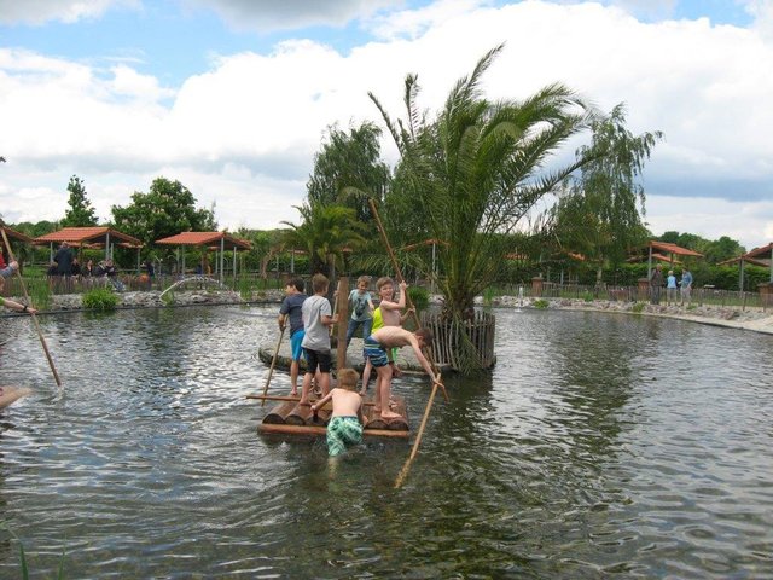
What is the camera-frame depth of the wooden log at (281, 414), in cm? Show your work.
Edge pixels: (262, 422), (295, 403)
Actual size across the line of sight: about 42.2 cm
Apparent size = sqrt((295 - 262)^2 + (422 - 403)^2) = 38 px
Focal length: about 720 px
Distance from the camera = focal length * actual size / apparent size = 720 * 42.2 / 38 = 799.6 cm
